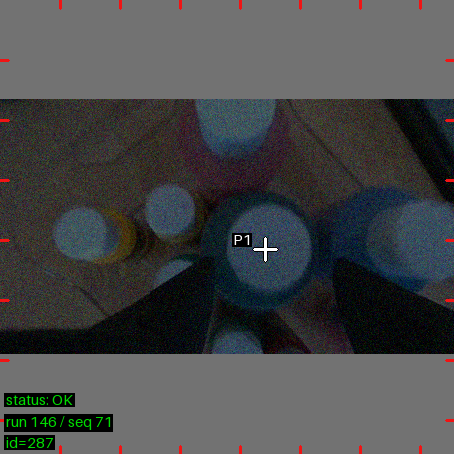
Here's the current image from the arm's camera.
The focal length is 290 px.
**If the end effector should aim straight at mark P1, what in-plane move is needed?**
left: 0.5 centimetres, then up: 0.7 centimetres

